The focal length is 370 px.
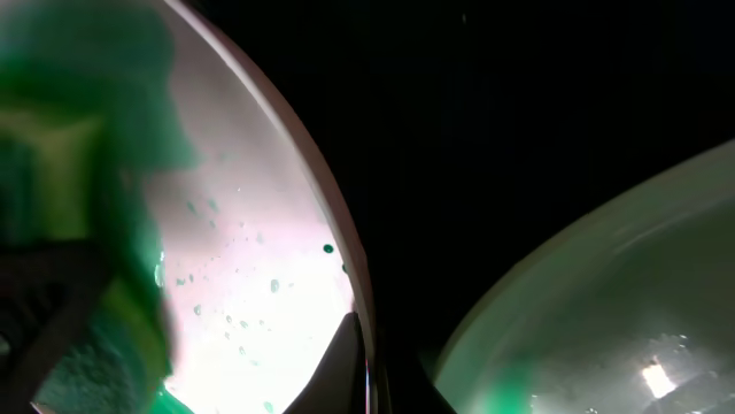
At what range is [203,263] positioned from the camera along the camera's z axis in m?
0.116

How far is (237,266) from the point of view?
0.112 metres

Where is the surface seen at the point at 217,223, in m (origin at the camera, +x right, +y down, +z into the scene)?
(-0.043, 0.005, 0.110)

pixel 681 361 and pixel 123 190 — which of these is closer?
pixel 681 361

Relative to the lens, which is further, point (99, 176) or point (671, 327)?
point (99, 176)

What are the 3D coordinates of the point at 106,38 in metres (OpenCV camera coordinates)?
(-0.070, -0.045, 0.100)

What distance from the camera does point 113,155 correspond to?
0.115 m

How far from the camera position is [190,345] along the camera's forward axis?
13.1cm

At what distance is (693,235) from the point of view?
72mm

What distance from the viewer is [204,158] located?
0.103 metres

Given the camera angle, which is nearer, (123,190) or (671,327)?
(671,327)

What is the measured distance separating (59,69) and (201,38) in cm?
5.4

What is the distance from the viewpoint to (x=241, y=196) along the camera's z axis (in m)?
0.103

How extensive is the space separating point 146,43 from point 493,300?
11.0cm

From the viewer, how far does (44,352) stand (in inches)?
3.61

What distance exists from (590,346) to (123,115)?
13.9 centimetres

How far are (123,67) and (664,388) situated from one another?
0.513 feet

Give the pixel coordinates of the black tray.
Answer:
(482, 138)
